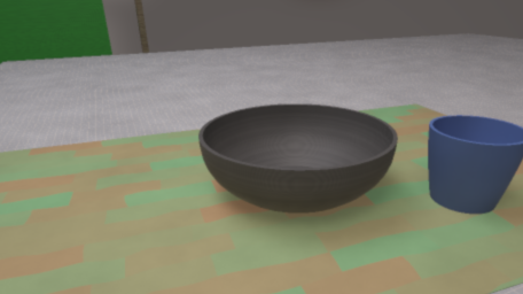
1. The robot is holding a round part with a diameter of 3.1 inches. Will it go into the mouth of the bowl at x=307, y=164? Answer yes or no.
yes
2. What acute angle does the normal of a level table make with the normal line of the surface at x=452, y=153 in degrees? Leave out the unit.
83
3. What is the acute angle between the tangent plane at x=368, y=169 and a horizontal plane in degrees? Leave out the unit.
86
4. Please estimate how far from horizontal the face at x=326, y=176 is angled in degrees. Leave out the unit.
88
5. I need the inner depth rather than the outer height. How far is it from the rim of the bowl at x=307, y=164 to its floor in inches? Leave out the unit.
2.0
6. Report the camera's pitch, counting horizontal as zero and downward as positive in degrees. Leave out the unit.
21
